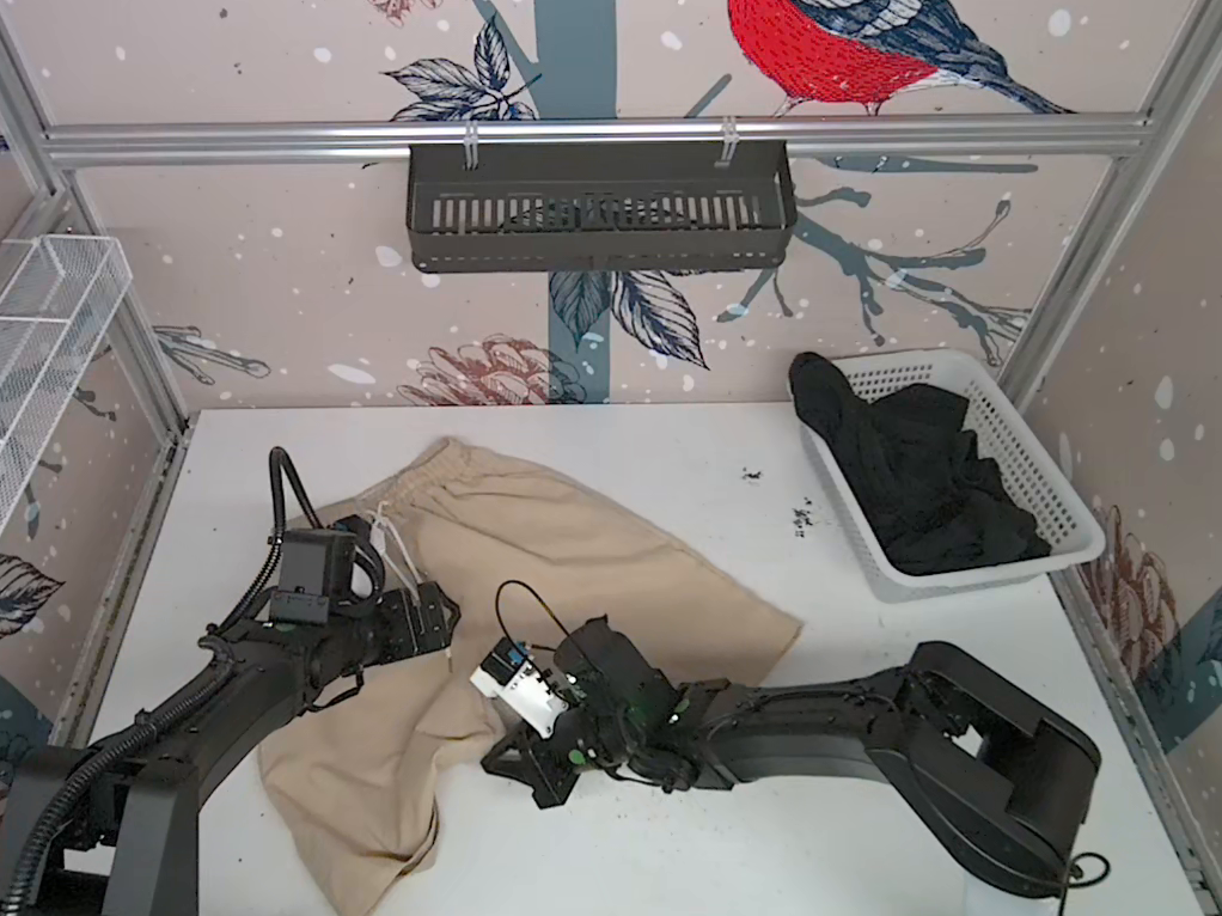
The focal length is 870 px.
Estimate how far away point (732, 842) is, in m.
0.857
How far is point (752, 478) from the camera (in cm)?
115.4
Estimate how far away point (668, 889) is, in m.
0.836
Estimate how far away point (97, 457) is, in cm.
109.5
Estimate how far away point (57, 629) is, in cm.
99.3
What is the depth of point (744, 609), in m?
1.018
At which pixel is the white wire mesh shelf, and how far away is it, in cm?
(7, 354), 85.9 cm
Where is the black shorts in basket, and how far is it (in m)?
(911, 457), 1.100 m
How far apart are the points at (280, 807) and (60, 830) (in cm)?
43.4
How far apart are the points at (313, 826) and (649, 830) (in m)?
0.328
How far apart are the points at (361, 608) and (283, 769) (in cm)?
20.9
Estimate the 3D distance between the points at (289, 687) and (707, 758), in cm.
31.3
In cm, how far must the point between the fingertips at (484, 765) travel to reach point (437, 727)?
6.2
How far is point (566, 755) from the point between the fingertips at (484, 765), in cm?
11.9
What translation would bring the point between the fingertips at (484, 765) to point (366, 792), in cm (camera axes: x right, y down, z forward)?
-11.9, 2.8, 0.6
